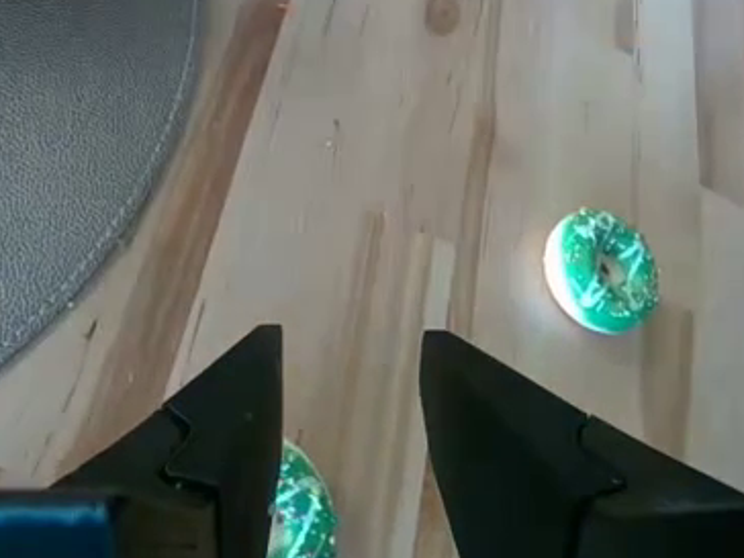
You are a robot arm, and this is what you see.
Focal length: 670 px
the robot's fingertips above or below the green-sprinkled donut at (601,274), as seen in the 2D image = below
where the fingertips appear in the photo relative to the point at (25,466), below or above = above
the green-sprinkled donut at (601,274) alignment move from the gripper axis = right by 101 mm, then down by 39 mm
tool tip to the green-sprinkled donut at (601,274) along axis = 135 mm
